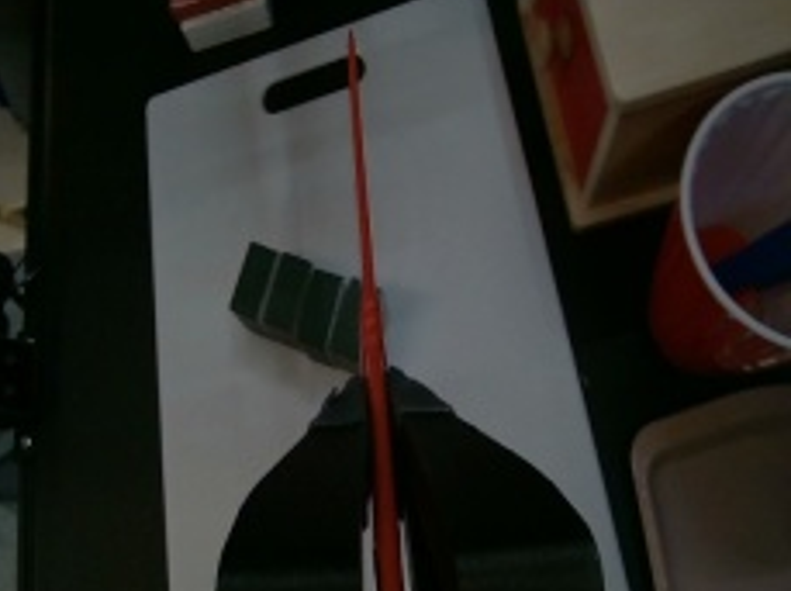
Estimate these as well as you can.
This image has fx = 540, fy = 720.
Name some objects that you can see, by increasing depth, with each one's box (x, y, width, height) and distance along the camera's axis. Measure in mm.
red cup: [649, 73, 142, 300]; 281 mm
green block: [328, 280, 35, 93]; 325 mm
green block: [297, 270, 48, 93]; 334 mm
green block: [259, 252, 52, 94]; 337 mm
green block: [231, 242, 49, 86]; 345 mm

